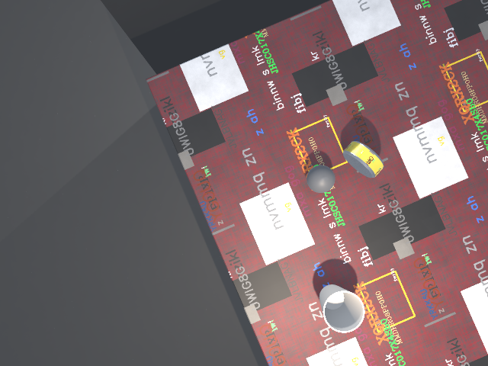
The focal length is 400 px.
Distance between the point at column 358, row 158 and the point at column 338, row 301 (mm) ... 320
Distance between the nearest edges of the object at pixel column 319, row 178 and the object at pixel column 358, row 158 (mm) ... 41
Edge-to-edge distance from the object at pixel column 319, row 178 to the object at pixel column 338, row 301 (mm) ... 199
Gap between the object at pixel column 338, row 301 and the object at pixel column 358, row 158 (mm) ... 238
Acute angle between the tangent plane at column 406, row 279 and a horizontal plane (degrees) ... 0
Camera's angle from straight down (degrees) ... 1
